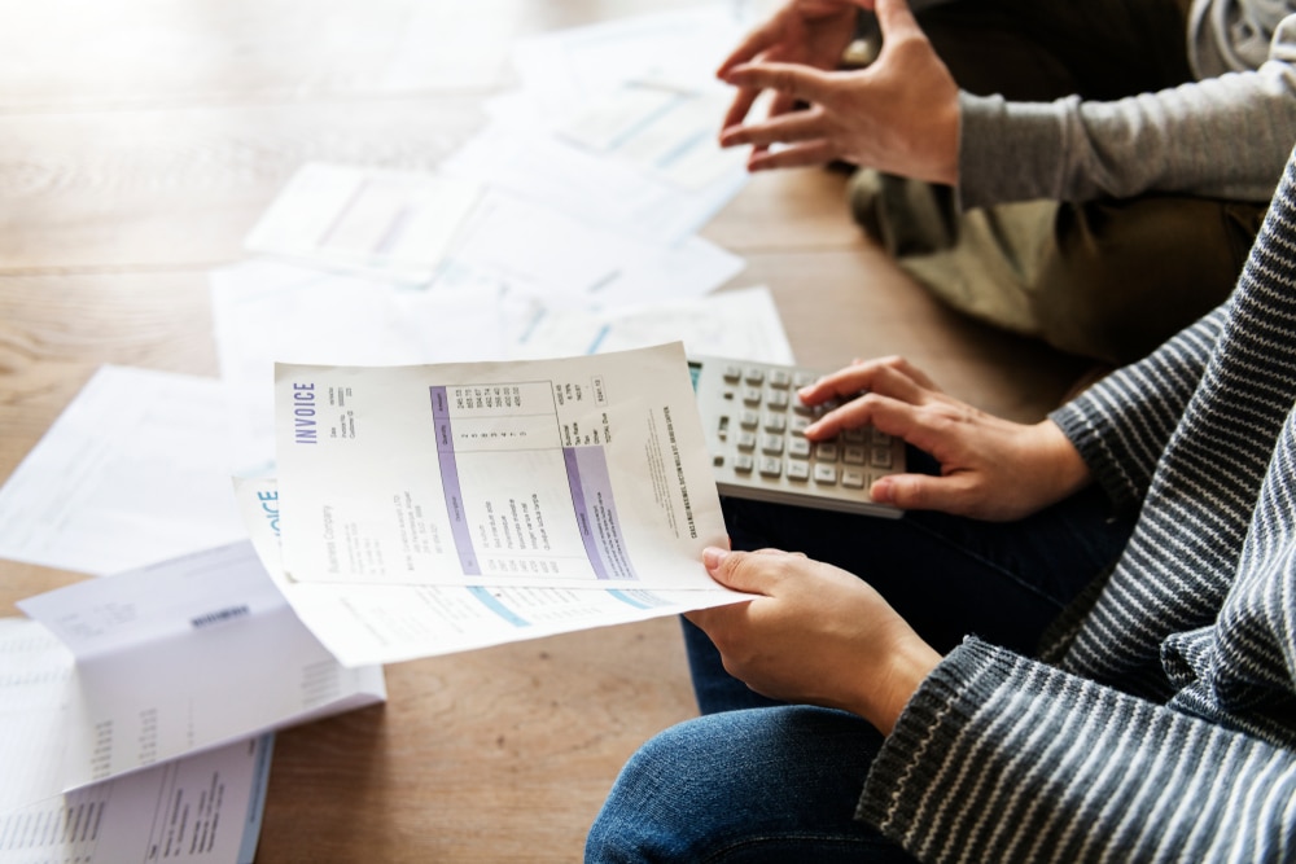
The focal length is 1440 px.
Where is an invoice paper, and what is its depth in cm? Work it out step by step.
Position in the image: (447, 606)
Edges: (280, 587), (747, 599)
Apparent size = sqrt((747 - 280)^2 + (599 - 587)^2) = 467 px
True size: about 28.0 cm
Depth = focal length * true size / apparent size = 1440 * 28.0 / 467 = 86.3 cm
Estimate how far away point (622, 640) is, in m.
1.21
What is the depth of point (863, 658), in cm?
92.6
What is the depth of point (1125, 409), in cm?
107.2
